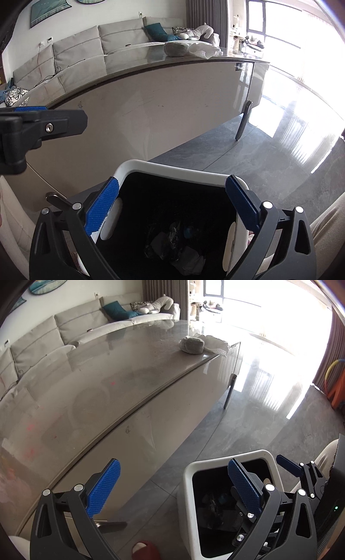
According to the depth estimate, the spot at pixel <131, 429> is seventeen centimetres from the camera.
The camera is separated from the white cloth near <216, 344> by twenty-six centimetres.
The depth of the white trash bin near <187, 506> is eighteen centimetres.
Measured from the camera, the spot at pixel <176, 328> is forty-six centimetres away.
